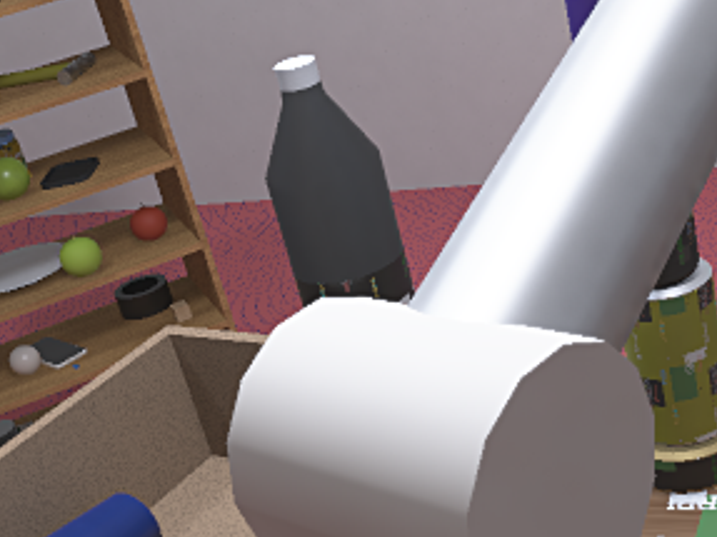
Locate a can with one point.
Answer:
(683, 360)

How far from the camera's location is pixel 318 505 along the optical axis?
0.32 m

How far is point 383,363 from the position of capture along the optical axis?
0.32m

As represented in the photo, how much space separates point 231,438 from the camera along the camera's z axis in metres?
0.34

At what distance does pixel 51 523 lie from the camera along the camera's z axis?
1004 mm

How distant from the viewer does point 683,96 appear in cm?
38.4

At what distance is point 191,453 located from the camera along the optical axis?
44.04 inches

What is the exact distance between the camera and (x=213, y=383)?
1092 mm

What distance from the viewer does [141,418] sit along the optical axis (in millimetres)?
1073
